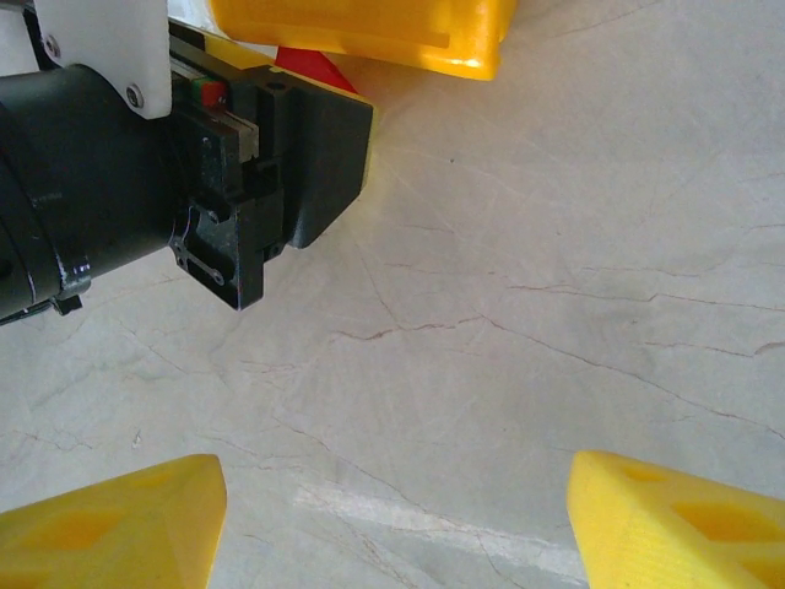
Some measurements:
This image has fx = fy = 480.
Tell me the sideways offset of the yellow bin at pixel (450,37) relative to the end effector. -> right: 2 centimetres
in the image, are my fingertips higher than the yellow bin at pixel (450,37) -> no
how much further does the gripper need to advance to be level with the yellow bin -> 10 centimetres
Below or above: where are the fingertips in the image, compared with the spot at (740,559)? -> above
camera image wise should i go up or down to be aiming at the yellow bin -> up
